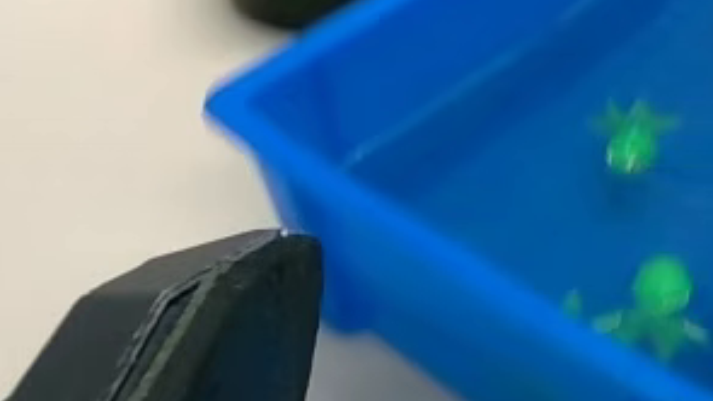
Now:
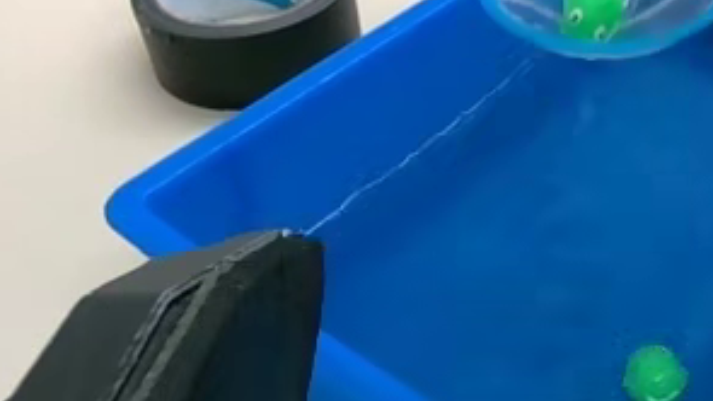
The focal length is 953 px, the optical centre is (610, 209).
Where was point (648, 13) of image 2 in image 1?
moved
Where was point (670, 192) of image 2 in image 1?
out of view
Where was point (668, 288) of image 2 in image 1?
out of view
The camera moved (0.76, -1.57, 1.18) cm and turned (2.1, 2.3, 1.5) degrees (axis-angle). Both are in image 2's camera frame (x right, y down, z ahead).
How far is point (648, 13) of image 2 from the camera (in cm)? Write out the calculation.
Same point in image 1: it moved, so can't triangulate
Estimated depth ≈ 25.9 cm
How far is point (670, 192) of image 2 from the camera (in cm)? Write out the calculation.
Same point in image 1: out of view, so can't triangulate
Estimated depth ≈ 36.0 cm
